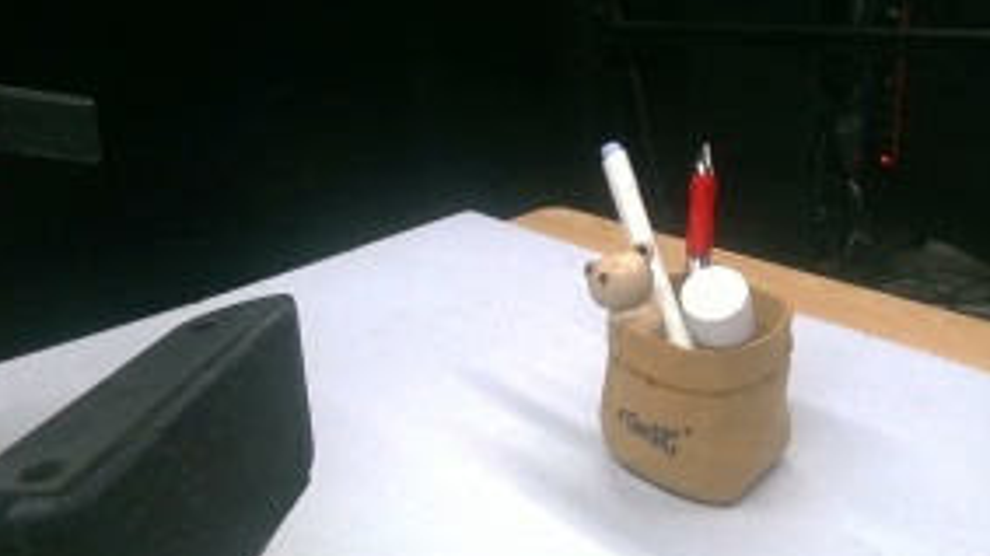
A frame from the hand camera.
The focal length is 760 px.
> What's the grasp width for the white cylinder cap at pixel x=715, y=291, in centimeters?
It measures about 2.4 centimeters.
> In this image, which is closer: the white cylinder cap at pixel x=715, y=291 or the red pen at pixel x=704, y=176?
The white cylinder cap is nearer the lens.
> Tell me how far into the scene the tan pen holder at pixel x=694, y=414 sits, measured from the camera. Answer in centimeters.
Its depth is about 30.3 centimeters.
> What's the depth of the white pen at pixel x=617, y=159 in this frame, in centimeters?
About 36.3 centimeters from the camera.
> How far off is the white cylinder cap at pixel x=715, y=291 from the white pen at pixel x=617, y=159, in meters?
0.106 meters
